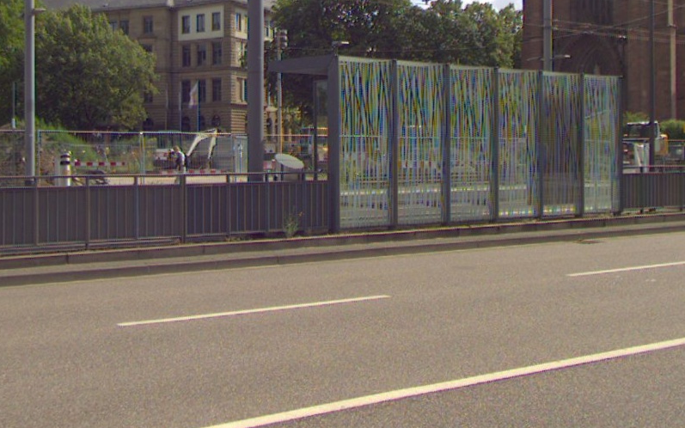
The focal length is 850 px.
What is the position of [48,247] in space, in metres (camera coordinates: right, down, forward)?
(-3.69, 0.42, 10.30)

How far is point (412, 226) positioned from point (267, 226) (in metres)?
2.66

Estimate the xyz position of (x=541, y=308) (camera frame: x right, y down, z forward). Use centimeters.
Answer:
(174, 79, 799)

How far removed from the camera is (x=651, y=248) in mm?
13227

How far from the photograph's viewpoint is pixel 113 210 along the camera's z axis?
1101 cm

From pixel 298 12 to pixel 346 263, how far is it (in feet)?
221

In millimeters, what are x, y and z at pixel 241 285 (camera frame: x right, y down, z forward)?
(-1098, 744, 9172)

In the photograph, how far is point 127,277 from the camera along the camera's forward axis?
9598 millimetres

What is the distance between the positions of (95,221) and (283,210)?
3.03 meters

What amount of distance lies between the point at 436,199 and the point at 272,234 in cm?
354

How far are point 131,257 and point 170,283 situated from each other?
171 cm

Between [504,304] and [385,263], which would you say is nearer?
[504,304]

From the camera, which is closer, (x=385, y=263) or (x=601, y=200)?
(x=385, y=263)

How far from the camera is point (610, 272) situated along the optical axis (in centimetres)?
1050

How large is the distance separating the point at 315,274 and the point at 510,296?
8.18 feet

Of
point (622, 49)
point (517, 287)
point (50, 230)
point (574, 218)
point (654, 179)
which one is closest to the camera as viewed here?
point (517, 287)

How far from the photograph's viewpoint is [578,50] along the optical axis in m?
82.4

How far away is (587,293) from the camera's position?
8.93m

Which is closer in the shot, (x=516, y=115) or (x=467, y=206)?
(x=516, y=115)

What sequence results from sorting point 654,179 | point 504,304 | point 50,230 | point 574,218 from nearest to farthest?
point 504,304, point 50,230, point 574,218, point 654,179

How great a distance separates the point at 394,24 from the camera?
74.1 m

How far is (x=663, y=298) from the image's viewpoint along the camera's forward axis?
8641 mm

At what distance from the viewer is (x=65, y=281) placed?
9203 mm
